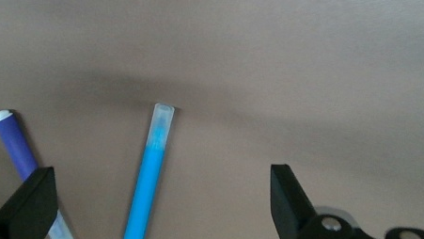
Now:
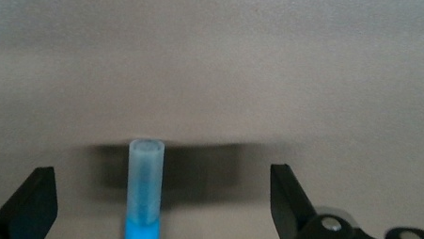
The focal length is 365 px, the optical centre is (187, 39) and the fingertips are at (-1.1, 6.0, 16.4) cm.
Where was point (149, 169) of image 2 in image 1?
[164, 120]
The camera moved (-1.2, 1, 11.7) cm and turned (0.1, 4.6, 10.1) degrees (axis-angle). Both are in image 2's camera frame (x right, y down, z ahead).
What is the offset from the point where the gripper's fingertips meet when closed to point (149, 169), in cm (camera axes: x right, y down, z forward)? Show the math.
In image 1: (164, 120)
Lens distortion: small
With the camera's turn undone = (164, 120) rotated by (-0.1, -4.6, -10.1) degrees = (149, 127)
Disparity in y = 127 - 169 = -42 px
Pixels from centre = 127 - 39 = 88 px
Depth = (focal length * move down - pixels from centre * move ahead) / disparity = (365 * 1 - 88 * 11.7) / (-42) = (365 - 1029.6) / (-42) = -664.6 / (-42) = 15.8 cm
Right of the camera = (x - centre x) * depth / focal length = (149 - 187) * 15.8 / 365 = -1.6 cm
Down from the camera = (y - centre y) * depth / focal length = (169 - 39) * 15.8 / 365 = 5.6 cm
From the fingertips = (right, down, depth) - fingertips = (-1.6, 5.6, 15.8) - (-1.1, 6.0, 16.4) = (-0.5, -0.4, -0.6) cm
Would the fingertips close on that exact spot? yes
